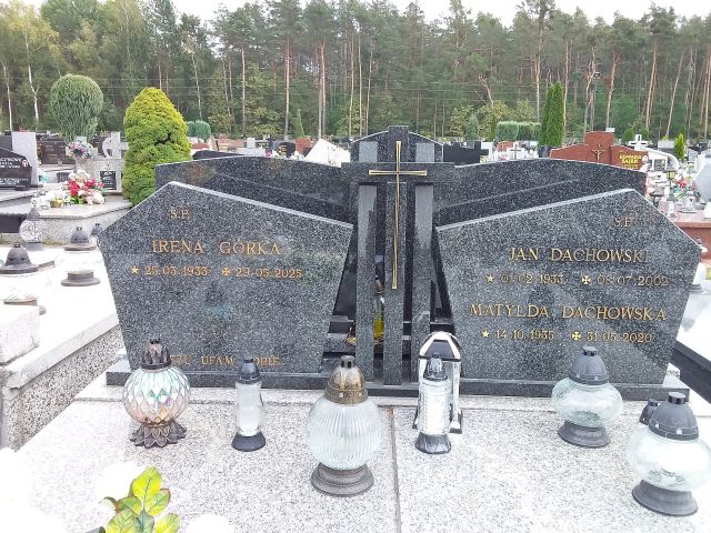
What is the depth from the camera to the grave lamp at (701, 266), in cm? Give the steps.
Opposite edges: (698, 238), (693, 293)
Actual span across the view: about 28.6 cm
Apparent span = sqrt((698 - 693)^2 + (293 - 238)^2) = 55 px
Focal length: about 570 px
Distance = focal length * actual span / apparent span = 570 * 28.6 / 55 = 296.4 cm
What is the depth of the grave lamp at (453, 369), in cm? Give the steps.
Opposite edges: (457, 340), (450, 432)
Actual span across the view: about 26.8 cm
Apparent span = sqrt((457 - 450)^2 + (432 - 340)^2) = 92 px
Distance = focal length * actual span / apparent span = 570 * 26.8 / 92 = 166.0 cm
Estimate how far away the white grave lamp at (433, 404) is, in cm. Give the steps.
Opposite edges: (433, 354), (433, 454)
Actual span across the view: about 26.6 cm
Apparent span = 454 - 354 = 100 px
Distance = focal length * actual span / apparent span = 570 * 26.6 / 100 = 151.6 cm
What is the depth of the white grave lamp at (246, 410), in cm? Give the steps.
Opposite edges: (248, 356), (248, 451)
Actual span across the view: about 25.9 cm
Apparent span = 451 - 356 = 95 px
Distance = focal length * actual span / apparent span = 570 * 25.9 / 95 = 155.4 cm
